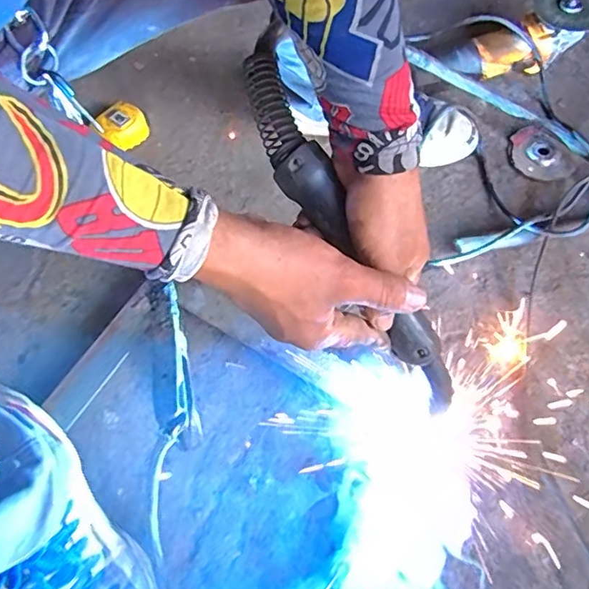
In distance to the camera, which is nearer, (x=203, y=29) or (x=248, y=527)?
(x=248, y=527)

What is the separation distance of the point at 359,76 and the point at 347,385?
0.330 m

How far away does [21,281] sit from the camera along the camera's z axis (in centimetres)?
68.2

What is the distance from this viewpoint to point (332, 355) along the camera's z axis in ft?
1.826

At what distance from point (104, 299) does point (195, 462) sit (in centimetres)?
21.9

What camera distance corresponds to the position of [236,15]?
860mm

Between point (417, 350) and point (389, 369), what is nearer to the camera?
point (417, 350)

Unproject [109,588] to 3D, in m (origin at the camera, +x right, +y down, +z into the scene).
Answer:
(-0.147, 0.234, 0.495)

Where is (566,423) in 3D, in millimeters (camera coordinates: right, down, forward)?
(281, 129, 558)

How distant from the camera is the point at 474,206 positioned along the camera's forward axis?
2.188 feet

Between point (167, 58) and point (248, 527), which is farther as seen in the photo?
point (167, 58)

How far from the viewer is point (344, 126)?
32.6cm

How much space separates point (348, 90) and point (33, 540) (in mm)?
366

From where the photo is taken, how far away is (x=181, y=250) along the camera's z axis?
0.950 ft

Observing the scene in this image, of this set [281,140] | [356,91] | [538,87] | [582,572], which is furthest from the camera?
[538,87]

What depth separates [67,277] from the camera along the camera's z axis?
26.68 inches

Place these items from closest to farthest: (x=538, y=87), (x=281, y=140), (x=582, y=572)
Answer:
1. (x=281, y=140)
2. (x=582, y=572)
3. (x=538, y=87)

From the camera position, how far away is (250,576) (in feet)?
1.751

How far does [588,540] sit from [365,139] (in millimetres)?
431

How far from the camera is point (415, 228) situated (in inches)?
13.94

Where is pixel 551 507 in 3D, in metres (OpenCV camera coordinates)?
(0.246, 0.199, 0.528)

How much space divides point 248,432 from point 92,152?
1.245 ft

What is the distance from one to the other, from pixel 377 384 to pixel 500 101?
399 mm
